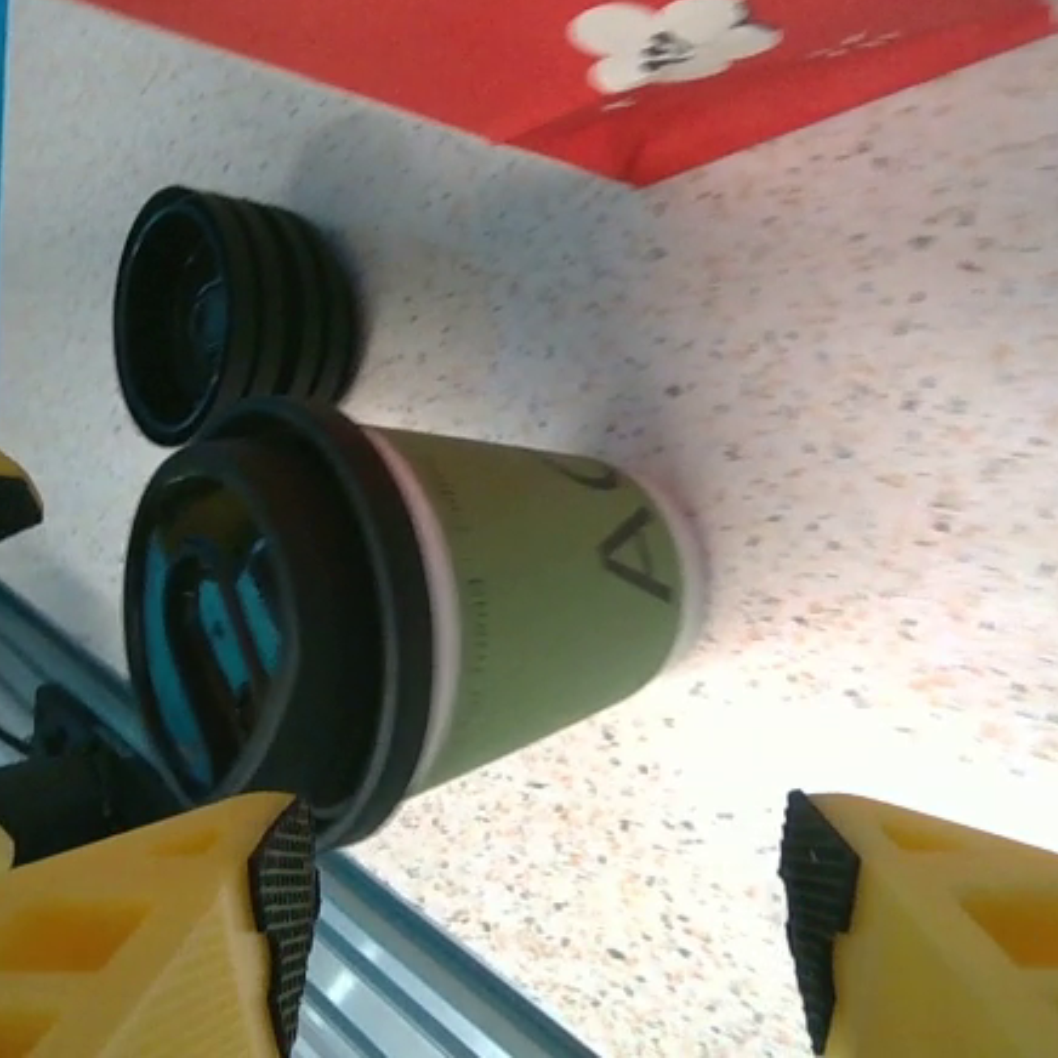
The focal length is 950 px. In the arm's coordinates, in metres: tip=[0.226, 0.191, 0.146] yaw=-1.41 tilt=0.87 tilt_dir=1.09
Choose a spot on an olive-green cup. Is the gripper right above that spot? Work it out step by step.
Olive-green cup: at (542, 586)
Going straight down, the gripper lands at: (1012, 659)
Gap right in the image ≈ -0.067 m
Gap up in the image ≈ 0.016 m
Image right, in the arm's axes = (cos(yaw), sin(yaw)) = (cos(-1.41), sin(-1.41)) = (0.160, -0.987)
Image up, in the arm's axes = (-sin(yaw), cos(yaw)) = (0.987, 0.160)
Move = gap right × image right + gap up × image up = -0.067 × (0.160, -0.987) + 0.016 × (0.987, 0.160) = (0.005, 0.069) m
Goal = tip + move = (0.226, 0.191) + (0.005, 0.069) = (0.231, 0.260) m
Distance to move = √(0.005² + 0.069²) = 0.069 m
Lined up (within 0.02 m)? 0.069 ≥ 0.02, so no
